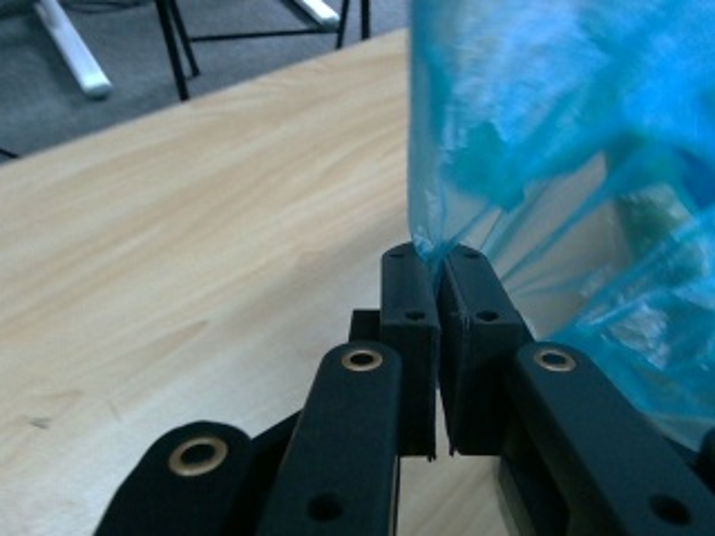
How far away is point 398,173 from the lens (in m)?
0.369

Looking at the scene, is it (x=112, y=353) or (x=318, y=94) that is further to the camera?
(x=318, y=94)

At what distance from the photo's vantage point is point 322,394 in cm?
6.6

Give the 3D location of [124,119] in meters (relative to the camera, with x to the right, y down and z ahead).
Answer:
(-0.625, -0.400, 1.335)

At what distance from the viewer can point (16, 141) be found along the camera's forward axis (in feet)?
4.161

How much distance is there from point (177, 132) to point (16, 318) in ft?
0.575

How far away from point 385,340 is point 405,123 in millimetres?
351

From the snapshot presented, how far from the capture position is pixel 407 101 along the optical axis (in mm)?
422

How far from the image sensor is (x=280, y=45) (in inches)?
61.65

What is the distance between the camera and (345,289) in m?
0.305

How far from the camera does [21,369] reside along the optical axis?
269 millimetres

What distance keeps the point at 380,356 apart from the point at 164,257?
27.3cm

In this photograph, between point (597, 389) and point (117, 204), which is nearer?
point (597, 389)

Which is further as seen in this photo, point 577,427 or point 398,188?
point 398,188

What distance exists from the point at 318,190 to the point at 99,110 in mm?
1258

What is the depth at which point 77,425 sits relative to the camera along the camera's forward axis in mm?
253

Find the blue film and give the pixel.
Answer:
[626, 123]

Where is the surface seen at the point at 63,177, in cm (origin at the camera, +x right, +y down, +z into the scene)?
(-20.7, -6.4, 35.3)
